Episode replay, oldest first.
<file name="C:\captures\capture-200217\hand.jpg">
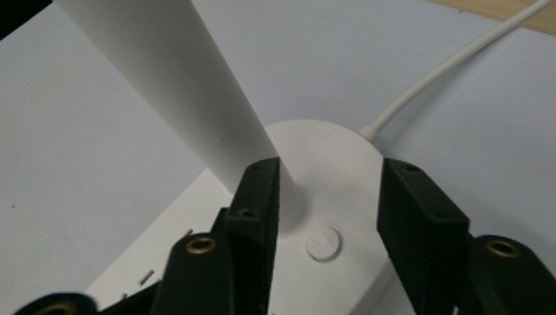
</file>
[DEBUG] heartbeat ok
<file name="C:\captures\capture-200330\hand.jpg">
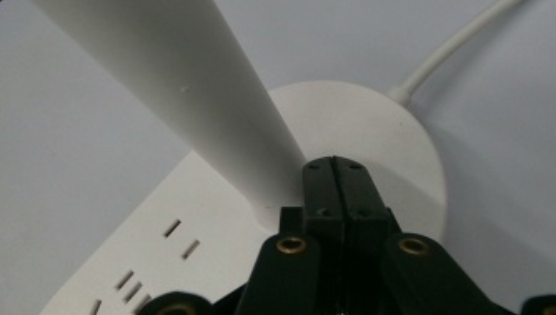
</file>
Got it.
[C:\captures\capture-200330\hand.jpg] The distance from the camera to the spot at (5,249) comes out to 0.207 m.
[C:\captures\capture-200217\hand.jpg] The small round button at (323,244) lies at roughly 0.144 m from the camera.
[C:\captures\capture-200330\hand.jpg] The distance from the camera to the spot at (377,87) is 0.170 m.
